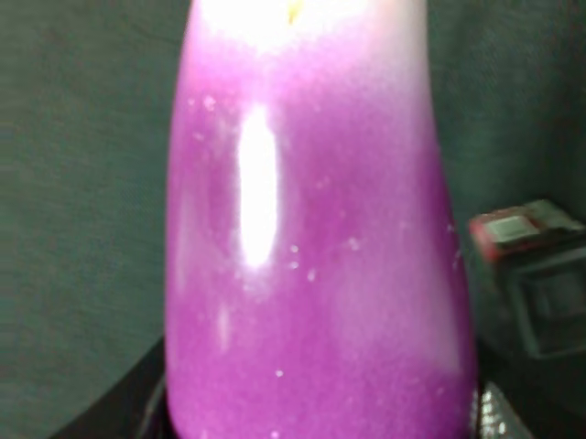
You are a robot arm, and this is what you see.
Report the depth value at the surface at (314, 256). Give it in centimetres. 7cm.
depth from camera for the surface at (222, 198)
Give it in centimetres. 8cm.
Does the surface at (546, 333) appear deeper in the image than the surface at (253, 128)? Answer yes or no. Yes.
please estimate depth for the surface at (108, 294)
Give it in centimetres. 32cm.
